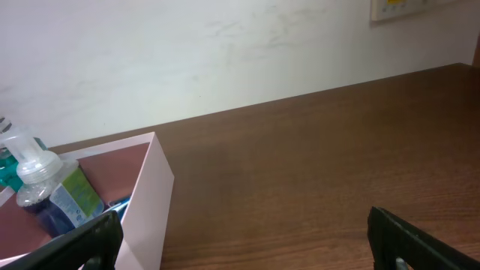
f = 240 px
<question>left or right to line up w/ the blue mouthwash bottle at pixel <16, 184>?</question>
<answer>left</answer>
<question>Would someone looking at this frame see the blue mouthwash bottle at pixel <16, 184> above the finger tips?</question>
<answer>yes</answer>
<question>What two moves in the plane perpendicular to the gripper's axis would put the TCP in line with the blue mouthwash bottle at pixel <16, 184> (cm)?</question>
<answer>left 27.8 / down 11.2</answer>
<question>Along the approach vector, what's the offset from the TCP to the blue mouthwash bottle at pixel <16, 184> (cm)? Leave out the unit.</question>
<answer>17.4</answer>
